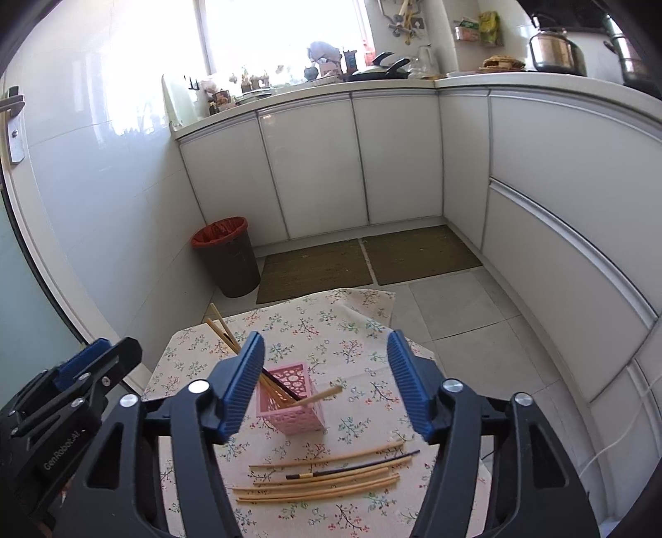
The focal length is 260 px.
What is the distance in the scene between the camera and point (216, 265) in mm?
1002

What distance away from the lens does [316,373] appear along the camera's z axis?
0.444 metres

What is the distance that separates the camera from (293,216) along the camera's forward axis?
1.205 metres

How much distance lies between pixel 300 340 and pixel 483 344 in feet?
1.923

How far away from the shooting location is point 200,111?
109.8cm

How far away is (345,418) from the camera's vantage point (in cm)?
36.1

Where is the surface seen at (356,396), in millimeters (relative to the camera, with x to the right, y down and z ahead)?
(49, 206, 391)

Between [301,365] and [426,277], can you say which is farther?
[426,277]

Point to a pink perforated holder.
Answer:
(290,404)

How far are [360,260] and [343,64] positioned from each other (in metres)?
1.193

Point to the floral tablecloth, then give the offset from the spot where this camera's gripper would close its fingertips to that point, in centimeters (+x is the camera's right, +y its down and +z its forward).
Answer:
(331, 326), offset (0.8, 7.5, 39.8)

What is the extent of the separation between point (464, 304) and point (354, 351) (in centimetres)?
57.7

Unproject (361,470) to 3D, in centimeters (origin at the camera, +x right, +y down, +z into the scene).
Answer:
(5.0, 28.1, 28.0)

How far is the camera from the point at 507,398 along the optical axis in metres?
0.512

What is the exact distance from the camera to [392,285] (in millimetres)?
997

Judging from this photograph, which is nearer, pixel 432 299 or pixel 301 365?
pixel 301 365

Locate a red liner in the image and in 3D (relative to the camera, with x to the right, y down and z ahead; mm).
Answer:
(219,240), at (-415, -128, 920)

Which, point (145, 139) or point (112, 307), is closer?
point (112, 307)

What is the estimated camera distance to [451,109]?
2.655ft

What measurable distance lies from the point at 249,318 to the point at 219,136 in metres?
0.849
